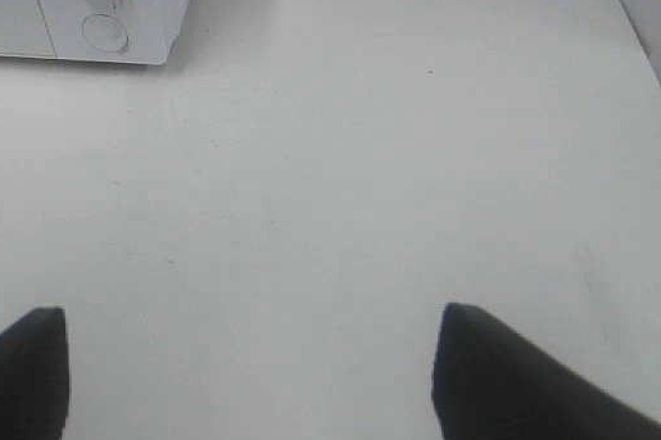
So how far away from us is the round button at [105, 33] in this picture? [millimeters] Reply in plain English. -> Around 506 mm.
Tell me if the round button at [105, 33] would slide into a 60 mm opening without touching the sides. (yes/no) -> yes
